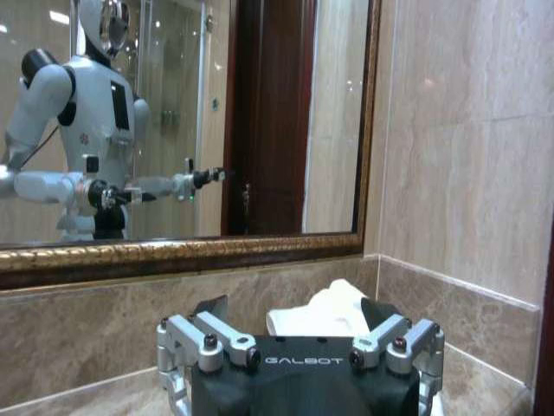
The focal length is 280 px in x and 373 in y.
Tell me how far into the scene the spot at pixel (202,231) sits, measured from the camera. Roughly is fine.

78 inches

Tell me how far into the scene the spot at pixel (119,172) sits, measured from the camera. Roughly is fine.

41 inches

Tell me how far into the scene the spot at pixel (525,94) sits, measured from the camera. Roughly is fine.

23 inches

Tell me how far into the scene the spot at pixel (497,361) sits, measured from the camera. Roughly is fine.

23 inches

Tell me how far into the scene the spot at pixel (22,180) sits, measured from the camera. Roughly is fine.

35 inches

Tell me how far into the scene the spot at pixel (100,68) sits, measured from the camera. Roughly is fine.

40 inches

